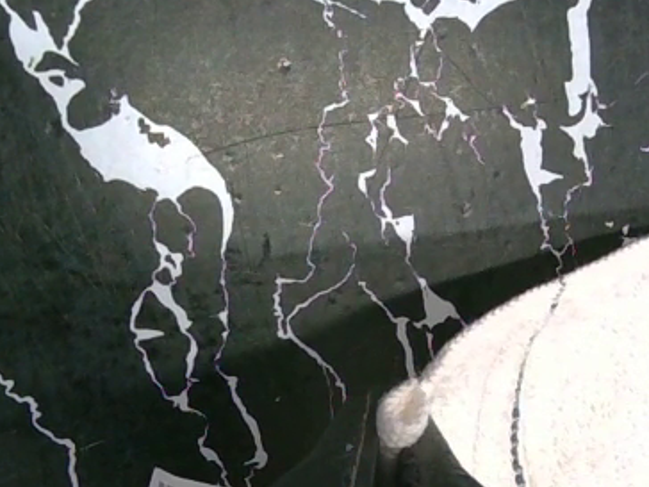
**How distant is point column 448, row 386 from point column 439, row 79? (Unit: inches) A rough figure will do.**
About 3 inches.

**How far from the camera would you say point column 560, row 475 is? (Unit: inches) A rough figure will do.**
About 7 inches.

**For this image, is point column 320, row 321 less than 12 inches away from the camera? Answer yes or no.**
Yes.

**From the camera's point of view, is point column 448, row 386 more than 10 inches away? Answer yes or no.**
No.

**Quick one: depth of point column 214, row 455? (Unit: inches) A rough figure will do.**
About 6 inches.

